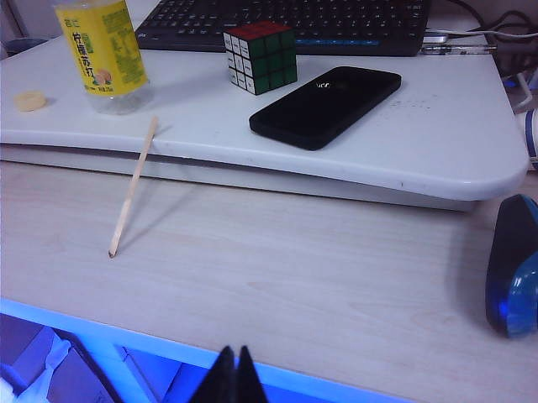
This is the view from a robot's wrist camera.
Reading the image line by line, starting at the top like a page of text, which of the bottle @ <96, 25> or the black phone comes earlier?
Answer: the bottle
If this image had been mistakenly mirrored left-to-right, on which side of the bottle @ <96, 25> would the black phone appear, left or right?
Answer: left
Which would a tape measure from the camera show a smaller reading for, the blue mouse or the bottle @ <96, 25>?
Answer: the blue mouse
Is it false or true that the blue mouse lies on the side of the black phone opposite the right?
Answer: false
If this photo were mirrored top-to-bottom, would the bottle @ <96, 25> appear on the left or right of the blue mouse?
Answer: left
